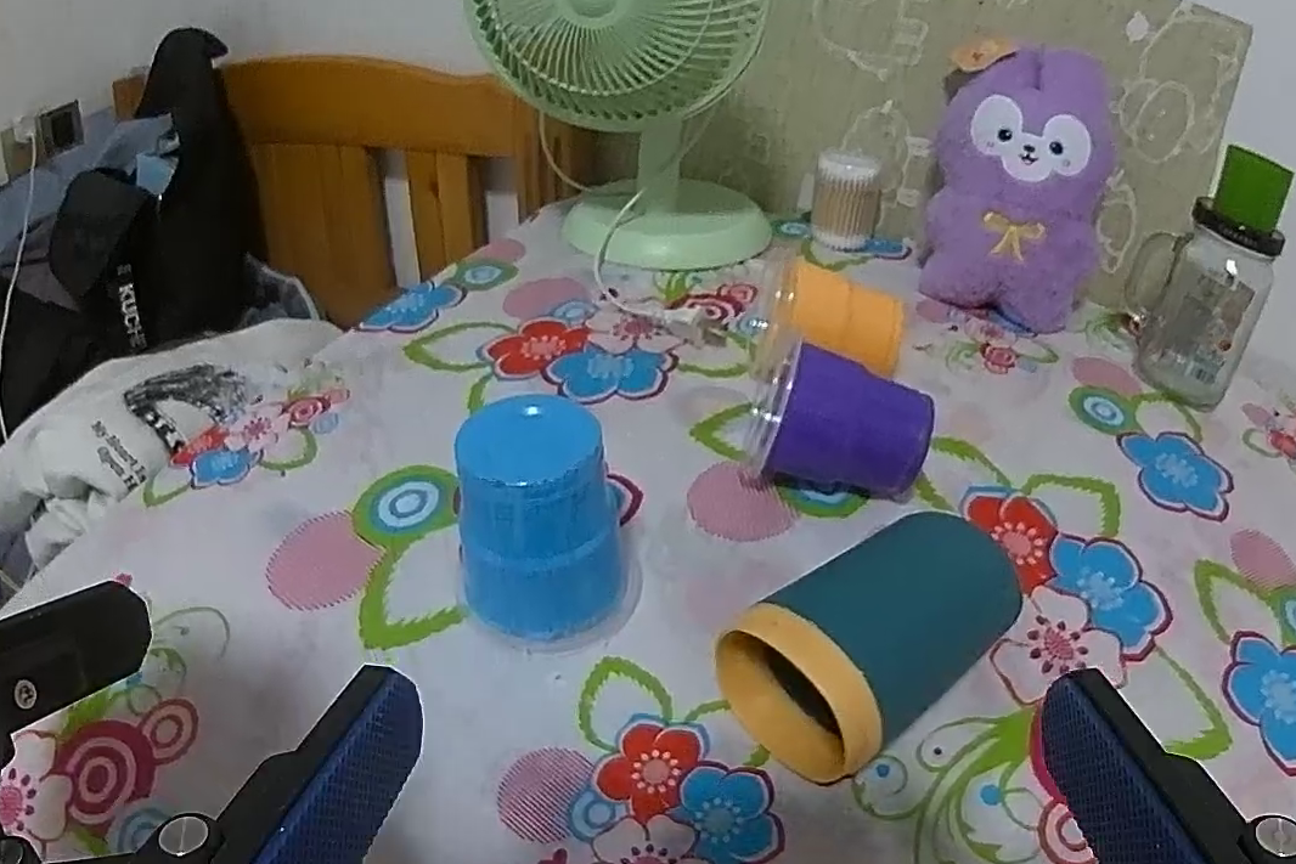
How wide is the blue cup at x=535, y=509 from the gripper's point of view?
about 0.059 metres
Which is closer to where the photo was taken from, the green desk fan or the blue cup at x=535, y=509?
the blue cup
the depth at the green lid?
about 0.380 metres
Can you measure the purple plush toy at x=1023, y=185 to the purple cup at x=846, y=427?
about 0.287 metres
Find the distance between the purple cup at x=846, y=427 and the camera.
about 0.328 metres
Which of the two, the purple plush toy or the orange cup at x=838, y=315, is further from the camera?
the purple plush toy
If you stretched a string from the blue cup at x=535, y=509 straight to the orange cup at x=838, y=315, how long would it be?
about 0.224 metres
